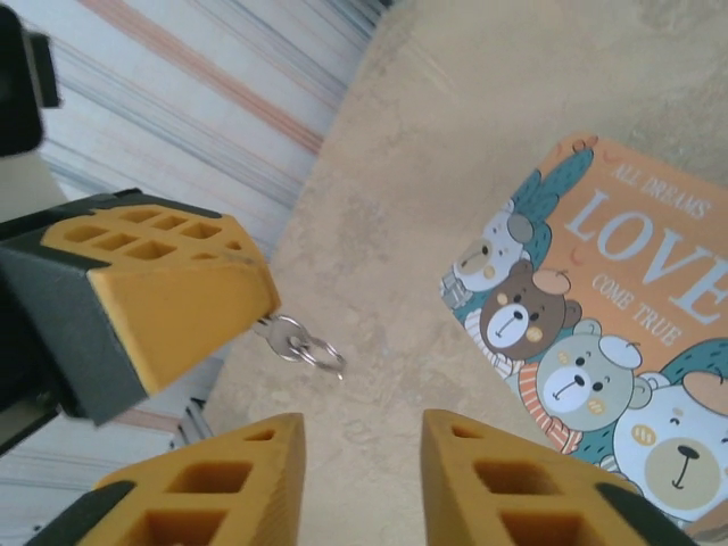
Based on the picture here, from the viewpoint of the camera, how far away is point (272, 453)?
7.3 centimetres

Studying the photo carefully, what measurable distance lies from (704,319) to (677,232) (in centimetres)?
4.1

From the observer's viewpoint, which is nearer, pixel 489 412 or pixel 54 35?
pixel 489 412

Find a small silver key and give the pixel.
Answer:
(274, 334)

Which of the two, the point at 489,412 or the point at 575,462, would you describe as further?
the point at 489,412

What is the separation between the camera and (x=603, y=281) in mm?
213

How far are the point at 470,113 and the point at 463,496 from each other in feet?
1.490

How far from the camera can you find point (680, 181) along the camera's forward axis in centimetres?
20.2

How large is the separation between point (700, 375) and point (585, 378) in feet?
0.142

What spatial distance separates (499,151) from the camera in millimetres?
405

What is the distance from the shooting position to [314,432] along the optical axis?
45.4 centimetres

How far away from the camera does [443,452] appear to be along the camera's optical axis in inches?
2.89

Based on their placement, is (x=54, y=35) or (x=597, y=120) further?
(x=54, y=35)

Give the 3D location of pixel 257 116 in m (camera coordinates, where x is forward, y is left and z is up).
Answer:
(0.723, 0.168, 0.249)

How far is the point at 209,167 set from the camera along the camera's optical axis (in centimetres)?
69.4

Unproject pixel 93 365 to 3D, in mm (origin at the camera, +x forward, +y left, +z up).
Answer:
(119, 71, -25)

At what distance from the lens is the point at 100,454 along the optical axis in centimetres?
67.2

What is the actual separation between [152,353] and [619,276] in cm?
19.8
